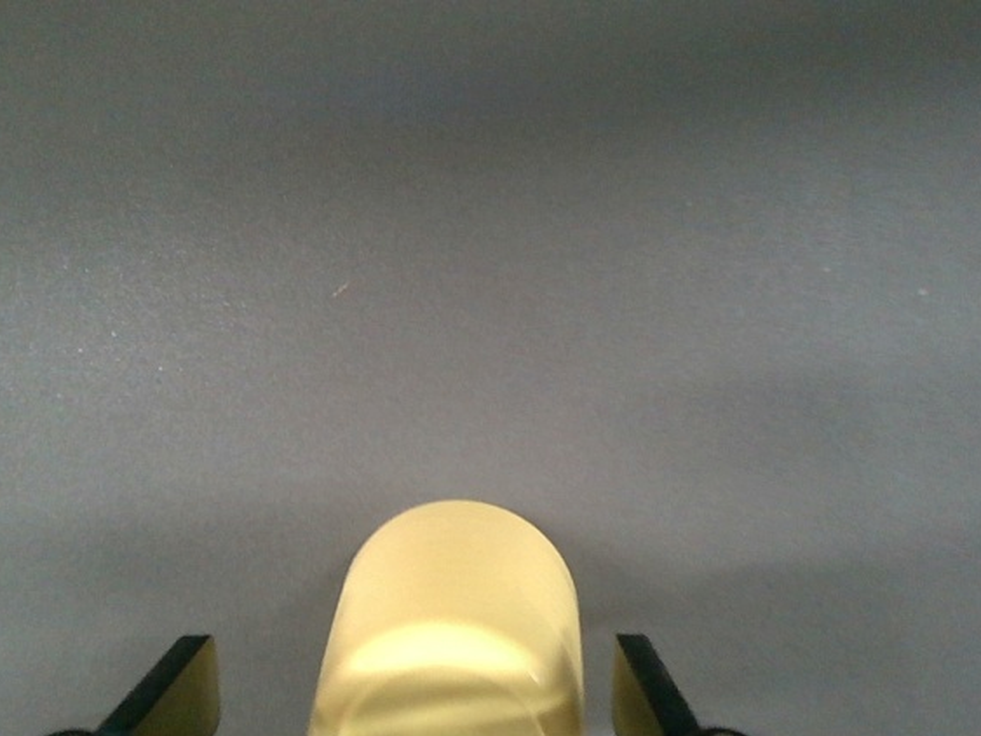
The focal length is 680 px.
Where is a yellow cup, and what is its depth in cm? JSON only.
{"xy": [446, 724], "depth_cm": 13.4}
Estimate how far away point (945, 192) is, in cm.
20.5
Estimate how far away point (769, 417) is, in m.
0.211
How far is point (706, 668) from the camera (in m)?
0.217
